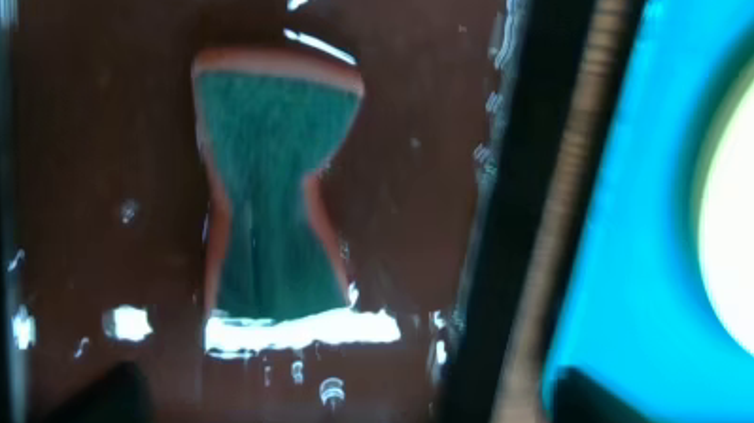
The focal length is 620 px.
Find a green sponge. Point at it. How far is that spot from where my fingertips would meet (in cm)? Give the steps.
Where the fingertips would meet: pixel (342, 393), depth ≈ 9.5 cm
Green sponge: pixel (276, 97), depth ≈ 18.9 cm
Forward = object depth - fingertip depth = 18.9 - 9.5 = 9.4 cm
Right of the fingertips ≈ -2.1 cm
Down from the fingertips ≈ -5.8 cm
Total distance = √(forward² + right² + down²) = √(9.4² + (-2.1)² + (-5.8)²) = 11.2 cm
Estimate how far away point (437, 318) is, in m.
0.252
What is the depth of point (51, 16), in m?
0.195
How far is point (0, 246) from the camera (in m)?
0.215
